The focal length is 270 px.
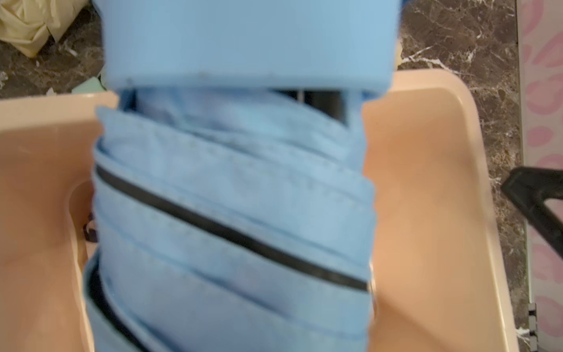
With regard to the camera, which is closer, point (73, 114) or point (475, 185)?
point (73, 114)

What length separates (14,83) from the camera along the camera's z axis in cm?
20.1

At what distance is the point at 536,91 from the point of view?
57.0cm

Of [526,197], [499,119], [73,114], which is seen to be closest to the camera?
[73,114]

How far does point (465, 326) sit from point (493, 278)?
0.04 meters

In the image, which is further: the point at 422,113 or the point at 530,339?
the point at 530,339

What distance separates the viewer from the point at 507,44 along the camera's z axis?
0.50 meters

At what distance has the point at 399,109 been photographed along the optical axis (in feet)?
0.68

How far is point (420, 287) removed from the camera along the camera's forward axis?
0.25m

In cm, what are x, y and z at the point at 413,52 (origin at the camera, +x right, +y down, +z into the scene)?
(17.2, -15.4, 41.0)

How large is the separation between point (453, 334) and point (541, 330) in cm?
40.5

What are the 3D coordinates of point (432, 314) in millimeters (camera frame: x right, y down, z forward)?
(121, 108, 236)

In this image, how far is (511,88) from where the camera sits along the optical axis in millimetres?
493

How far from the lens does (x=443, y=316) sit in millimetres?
230

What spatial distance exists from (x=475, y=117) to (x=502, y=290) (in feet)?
0.37

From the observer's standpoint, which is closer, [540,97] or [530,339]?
[530,339]

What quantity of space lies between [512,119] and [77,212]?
59.9 cm

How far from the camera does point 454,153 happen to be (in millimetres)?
218

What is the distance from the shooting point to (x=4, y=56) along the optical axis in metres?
0.20

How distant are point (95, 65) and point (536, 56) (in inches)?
28.06

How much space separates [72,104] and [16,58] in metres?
0.19

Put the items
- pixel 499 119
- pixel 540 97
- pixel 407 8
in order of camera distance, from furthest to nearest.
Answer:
pixel 540 97 > pixel 499 119 > pixel 407 8

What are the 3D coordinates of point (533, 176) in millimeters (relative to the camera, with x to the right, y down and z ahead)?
(128, 2, 163)
